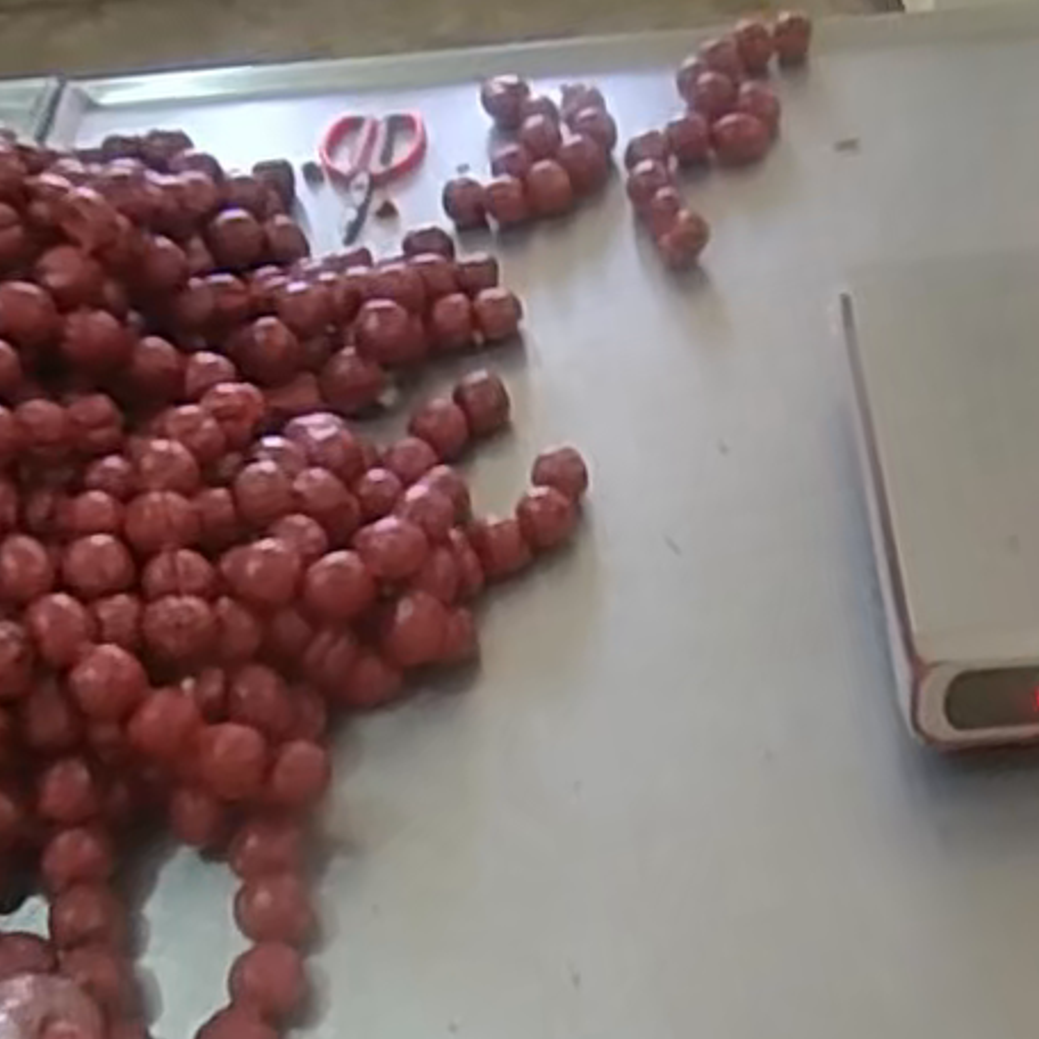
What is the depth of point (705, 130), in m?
1.075
